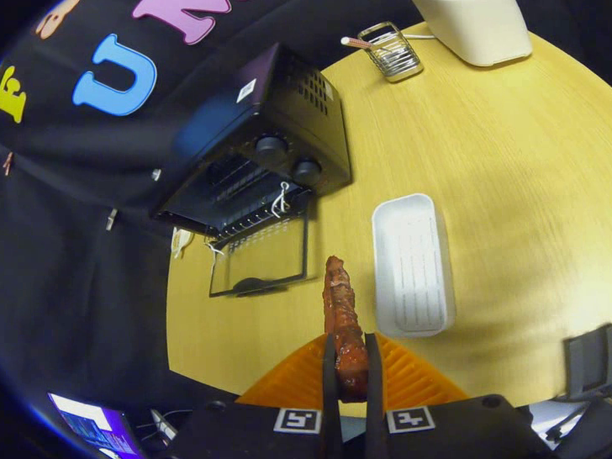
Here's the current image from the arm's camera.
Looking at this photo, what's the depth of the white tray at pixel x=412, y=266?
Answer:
0.27 meters
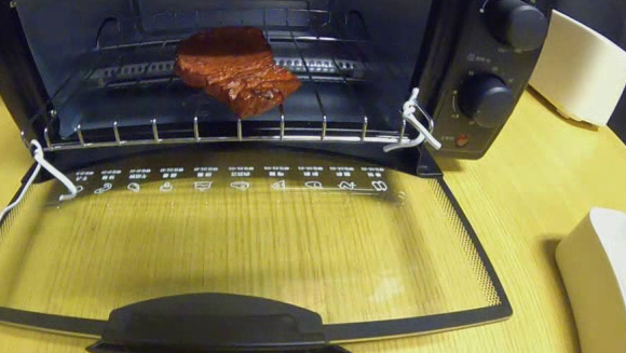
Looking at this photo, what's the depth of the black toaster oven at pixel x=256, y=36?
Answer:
0.21 meters
